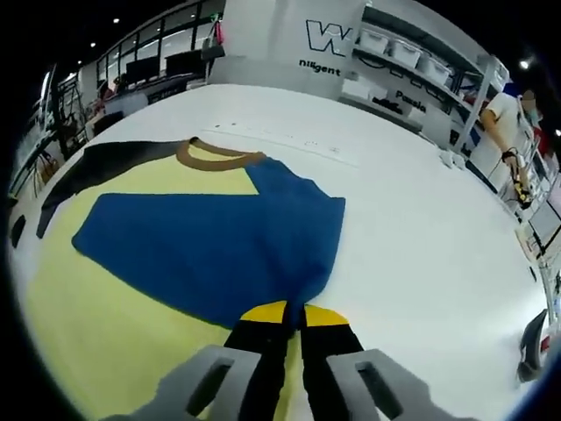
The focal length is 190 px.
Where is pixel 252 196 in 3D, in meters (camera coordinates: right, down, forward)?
(-0.037, -0.023, 0.178)

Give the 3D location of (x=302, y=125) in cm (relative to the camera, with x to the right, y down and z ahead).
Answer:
(2.7, -20.4, 36.6)

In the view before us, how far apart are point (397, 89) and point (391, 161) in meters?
2.32

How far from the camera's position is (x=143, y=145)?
0.23m

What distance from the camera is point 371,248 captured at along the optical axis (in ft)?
0.56

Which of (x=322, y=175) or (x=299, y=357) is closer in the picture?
(x=299, y=357)

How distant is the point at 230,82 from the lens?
79.9 cm

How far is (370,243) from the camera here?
17.6 centimetres

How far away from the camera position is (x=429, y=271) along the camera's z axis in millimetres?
161

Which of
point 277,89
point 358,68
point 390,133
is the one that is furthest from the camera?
point 358,68

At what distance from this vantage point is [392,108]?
143.2 centimetres

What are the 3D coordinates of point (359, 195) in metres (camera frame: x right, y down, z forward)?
(0.090, -0.032, 0.227)

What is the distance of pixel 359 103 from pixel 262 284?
7.100 feet

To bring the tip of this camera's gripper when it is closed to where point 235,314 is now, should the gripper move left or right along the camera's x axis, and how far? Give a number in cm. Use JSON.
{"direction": "left", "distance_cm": 4.7}

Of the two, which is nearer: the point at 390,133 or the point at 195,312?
the point at 195,312

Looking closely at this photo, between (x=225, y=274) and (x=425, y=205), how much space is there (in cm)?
30.5

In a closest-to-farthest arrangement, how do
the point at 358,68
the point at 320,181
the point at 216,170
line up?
the point at 216,170 < the point at 320,181 < the point at 358,68

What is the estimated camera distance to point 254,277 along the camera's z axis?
4.88 inches

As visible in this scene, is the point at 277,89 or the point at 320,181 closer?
the point at 320,181

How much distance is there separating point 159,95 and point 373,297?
2355 mm

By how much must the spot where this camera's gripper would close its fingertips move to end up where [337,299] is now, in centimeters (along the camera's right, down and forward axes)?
(2.5, 0.7, 0.5)

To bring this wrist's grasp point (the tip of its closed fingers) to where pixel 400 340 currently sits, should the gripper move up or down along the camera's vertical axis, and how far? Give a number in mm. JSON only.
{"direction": "down", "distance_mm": 46}

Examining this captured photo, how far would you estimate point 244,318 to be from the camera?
0.08 meters

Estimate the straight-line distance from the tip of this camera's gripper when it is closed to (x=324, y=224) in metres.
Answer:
0.07

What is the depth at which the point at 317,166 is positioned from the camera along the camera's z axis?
25.7 cm

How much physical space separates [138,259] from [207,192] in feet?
0.33

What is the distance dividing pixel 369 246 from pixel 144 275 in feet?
0.68
